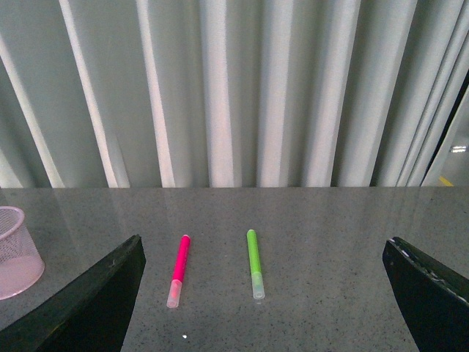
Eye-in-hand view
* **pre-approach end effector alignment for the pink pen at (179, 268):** Left: 9.2 centimetres, down: 26.5 centimetres
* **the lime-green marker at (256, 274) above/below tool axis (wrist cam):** Down: 26.5 centimetres
